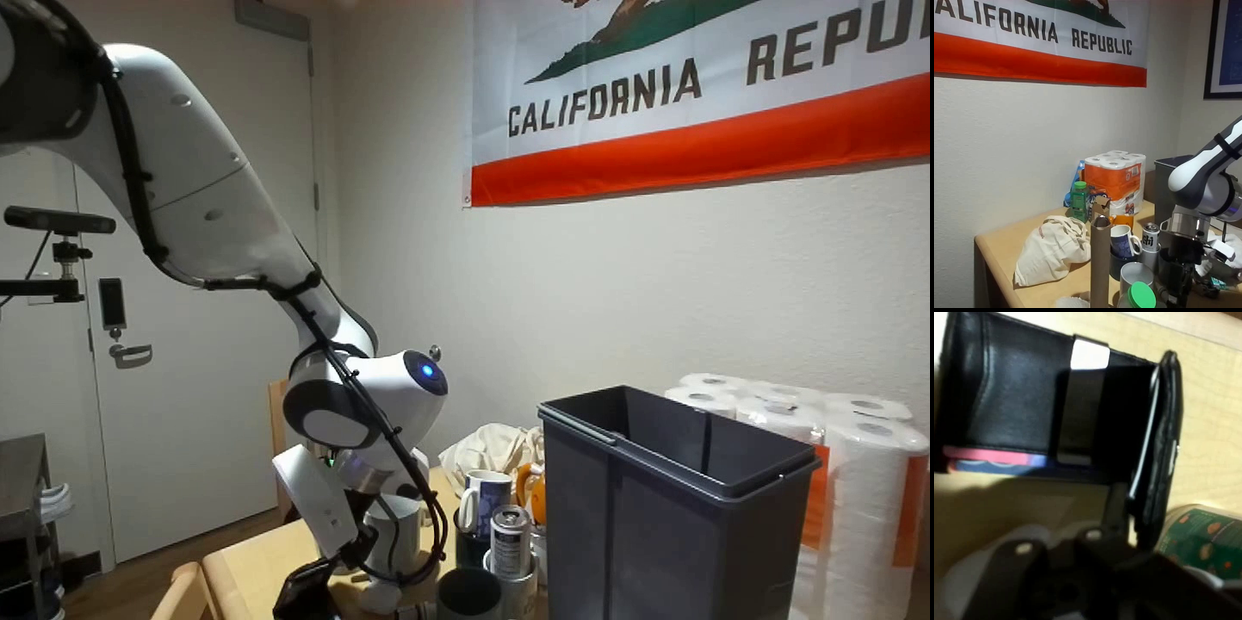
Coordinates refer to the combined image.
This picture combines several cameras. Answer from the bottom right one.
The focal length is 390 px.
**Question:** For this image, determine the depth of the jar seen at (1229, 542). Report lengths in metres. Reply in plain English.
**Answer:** Seen from the camera, the jar seen at (1229, 542) lies at a depth of 0.230 m.

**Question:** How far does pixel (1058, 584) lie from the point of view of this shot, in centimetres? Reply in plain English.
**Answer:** The z-distance from the camera to pixel (1058, 584) is 11.8 cm.

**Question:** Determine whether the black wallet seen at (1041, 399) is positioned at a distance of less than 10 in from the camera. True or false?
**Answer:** true

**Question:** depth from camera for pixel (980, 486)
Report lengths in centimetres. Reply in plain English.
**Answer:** Pixel (980, 486) is at a depth of 21.5 cm.

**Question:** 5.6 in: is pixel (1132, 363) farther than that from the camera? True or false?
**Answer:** true

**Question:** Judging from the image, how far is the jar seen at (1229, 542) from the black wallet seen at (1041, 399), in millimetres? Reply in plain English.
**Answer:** The 3D distance between the jar seen at (1229, 542) and the black wallet seen at (1041, 399) comes to 139 mm.

